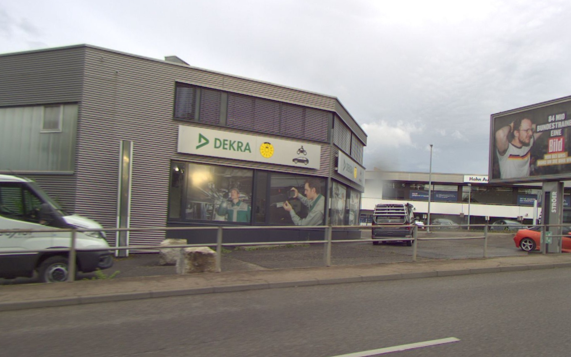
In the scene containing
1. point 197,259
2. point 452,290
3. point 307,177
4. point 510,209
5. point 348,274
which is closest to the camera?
point 452,290

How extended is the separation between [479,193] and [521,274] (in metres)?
58.4

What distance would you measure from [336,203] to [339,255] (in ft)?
23.1

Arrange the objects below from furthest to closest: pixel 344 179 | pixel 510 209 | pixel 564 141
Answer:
pixel 510 209 > pixel 344 179 > pixel 564 141

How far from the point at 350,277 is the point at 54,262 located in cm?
575

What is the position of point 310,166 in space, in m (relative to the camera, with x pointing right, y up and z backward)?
(1.08, 0.48, -18.17)

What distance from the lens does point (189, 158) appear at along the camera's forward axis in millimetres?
16008

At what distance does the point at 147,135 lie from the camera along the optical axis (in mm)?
15426

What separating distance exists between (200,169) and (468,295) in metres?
11.8

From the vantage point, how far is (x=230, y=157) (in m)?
16.7

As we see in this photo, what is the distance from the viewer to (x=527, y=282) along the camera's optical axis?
8.08 m

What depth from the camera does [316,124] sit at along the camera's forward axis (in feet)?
62.6

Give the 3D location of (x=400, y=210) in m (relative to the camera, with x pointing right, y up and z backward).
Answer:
(5.40, -1.44, -19.32)

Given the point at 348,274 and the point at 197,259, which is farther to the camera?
the point at 197,259

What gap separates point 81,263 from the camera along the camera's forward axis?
8097 mm

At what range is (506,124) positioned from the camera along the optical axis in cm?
1670

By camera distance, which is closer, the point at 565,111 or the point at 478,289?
the point at 478,289

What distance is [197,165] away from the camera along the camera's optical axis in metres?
16.3

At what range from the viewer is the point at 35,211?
26.0ft

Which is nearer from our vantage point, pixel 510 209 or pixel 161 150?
pixel 161 150

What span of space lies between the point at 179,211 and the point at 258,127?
5.76 metres

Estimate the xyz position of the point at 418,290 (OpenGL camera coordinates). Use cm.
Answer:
(234, -189, -713)

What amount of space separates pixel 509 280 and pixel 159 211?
11.8 meters
